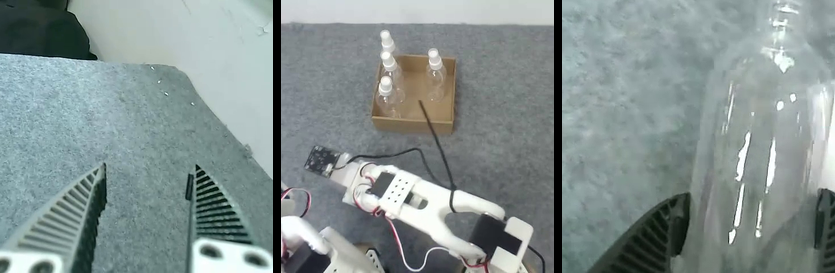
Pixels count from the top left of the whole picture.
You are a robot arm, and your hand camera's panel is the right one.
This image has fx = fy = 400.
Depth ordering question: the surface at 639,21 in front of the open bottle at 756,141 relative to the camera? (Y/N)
N

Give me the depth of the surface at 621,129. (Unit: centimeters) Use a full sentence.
The surface at 621,129 has a depth from the camera of 16.9 centimeters.

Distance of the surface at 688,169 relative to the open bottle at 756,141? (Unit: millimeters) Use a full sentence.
As the crow flies, the open bottle at 756,141 to the surface at 688,169 is 35 millimeters.

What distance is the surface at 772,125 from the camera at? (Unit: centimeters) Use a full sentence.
The distance between the lens and the surface at 772,125 is 14.5 centimeters.

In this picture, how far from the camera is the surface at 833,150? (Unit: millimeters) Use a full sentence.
The depth of the surface at 833,150 is 146 millimeters.

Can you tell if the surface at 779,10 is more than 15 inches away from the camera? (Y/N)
N

